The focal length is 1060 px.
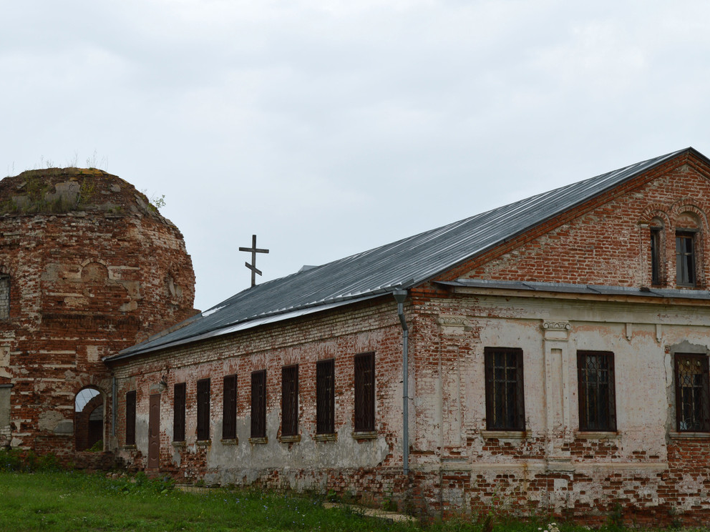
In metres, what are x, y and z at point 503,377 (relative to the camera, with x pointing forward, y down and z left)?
(16.40, 1.72, -2.29)

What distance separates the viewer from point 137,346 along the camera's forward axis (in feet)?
93.4

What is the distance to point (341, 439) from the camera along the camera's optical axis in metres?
17.8

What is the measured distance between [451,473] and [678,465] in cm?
405

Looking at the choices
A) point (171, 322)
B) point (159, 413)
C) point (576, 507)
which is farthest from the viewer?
point (171, 322)

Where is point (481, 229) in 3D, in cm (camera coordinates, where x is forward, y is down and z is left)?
(1983, -69, -236)

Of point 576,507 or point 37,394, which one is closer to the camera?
point 576,507

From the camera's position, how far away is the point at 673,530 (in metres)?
16.3

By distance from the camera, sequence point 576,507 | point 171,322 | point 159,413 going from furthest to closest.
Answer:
point 171,322
point 159,413
point 576,507

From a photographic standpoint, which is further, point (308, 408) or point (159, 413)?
point (159, 413)

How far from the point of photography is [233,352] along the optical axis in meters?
21.9

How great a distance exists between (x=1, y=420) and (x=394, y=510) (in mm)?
15756

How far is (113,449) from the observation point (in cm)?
2852

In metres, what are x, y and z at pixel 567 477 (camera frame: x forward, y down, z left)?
(16.28, 3.24, -3.25)

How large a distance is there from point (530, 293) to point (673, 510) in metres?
4.20

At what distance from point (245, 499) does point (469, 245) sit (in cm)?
579

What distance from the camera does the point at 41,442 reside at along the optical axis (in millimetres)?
28003

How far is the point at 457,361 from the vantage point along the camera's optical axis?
16056 millimetres

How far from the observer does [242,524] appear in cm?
1526

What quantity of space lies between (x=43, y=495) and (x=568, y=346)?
32.2 feet

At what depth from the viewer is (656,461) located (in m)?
16.9

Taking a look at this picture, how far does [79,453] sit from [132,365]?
3.12 metres
